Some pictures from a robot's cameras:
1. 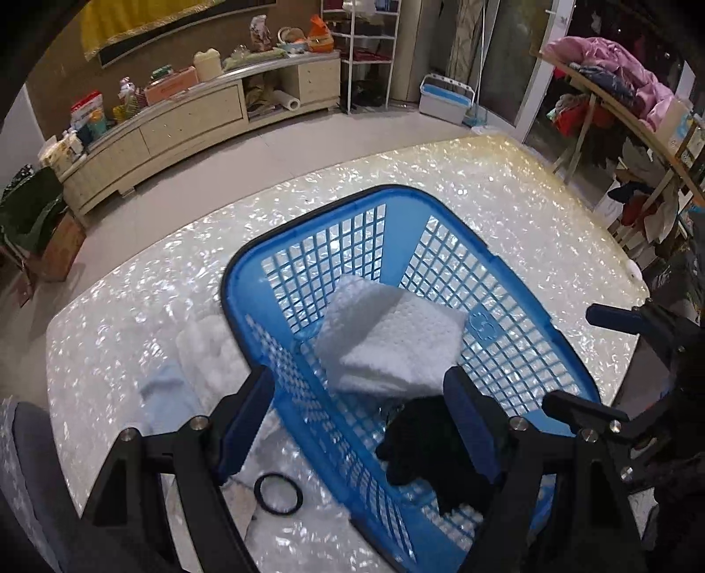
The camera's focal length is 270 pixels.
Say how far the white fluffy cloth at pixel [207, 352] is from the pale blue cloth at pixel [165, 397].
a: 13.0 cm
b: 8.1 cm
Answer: b
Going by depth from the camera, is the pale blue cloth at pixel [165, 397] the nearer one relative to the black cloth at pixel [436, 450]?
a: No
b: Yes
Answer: a
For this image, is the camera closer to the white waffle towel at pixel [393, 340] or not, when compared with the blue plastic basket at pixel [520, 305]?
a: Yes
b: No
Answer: b
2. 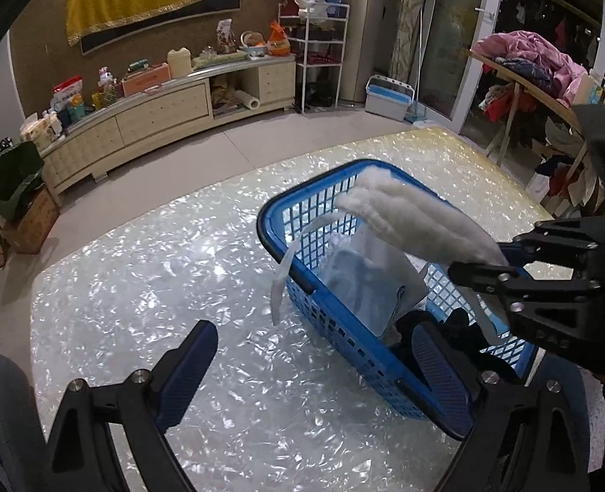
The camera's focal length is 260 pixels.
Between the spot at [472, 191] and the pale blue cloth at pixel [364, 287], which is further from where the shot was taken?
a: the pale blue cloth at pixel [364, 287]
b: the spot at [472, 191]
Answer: b
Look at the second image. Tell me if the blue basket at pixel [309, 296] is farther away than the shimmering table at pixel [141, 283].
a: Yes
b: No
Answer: b
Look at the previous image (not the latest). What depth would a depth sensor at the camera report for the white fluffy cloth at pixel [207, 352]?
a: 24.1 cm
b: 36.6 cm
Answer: a
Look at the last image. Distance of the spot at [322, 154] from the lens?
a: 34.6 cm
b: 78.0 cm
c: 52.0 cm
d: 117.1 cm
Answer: c
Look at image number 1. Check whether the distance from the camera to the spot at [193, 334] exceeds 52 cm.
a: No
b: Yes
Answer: a
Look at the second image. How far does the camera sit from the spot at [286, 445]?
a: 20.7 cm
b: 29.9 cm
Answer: a
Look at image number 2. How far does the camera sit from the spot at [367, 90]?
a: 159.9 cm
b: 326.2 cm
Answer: a
